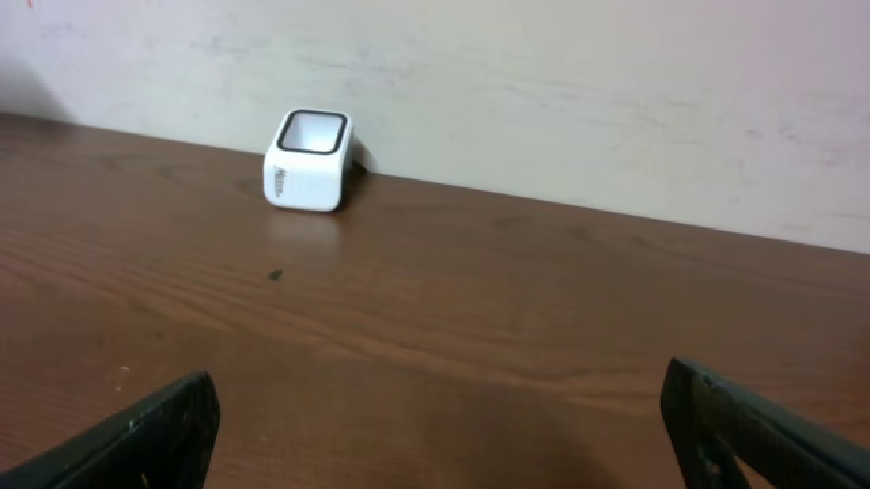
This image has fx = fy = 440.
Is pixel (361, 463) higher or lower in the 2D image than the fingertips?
In the 2D image, pixel (361, 463) appears lower than the fingertips.
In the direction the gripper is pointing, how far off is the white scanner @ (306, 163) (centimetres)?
It's 39.1 cm.
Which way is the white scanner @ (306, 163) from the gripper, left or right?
Should be left.
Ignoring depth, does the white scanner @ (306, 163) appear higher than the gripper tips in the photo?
Yes.
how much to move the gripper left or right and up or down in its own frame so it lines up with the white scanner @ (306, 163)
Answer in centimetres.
Go 13.6 cm to the left and 4.8 cm down.
